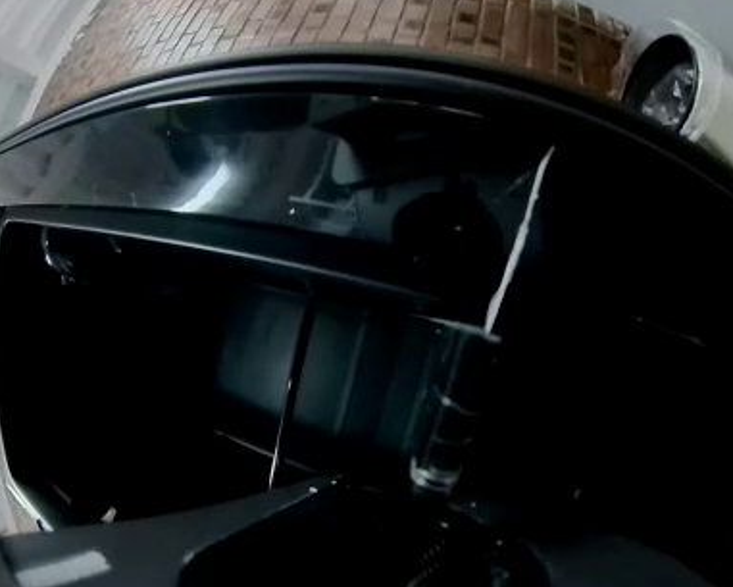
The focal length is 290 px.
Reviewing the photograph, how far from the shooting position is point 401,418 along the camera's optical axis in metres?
0.41

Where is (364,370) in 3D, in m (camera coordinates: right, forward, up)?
(-0.003, 0.421, -0.115)

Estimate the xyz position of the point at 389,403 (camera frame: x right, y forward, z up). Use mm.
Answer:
(35, 412, -164)

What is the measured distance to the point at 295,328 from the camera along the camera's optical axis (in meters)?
0.44

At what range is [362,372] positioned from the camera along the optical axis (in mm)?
422

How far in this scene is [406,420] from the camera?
406 millimetres

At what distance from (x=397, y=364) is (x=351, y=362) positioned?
7.0 cm

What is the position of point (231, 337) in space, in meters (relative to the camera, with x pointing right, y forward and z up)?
(-0.227, 0.459, -0.070)

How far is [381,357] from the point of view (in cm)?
41.9

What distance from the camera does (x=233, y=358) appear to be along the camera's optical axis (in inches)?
17.96

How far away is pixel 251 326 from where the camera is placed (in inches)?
17.87

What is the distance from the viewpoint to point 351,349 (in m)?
0.43

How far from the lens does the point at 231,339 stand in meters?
0.46
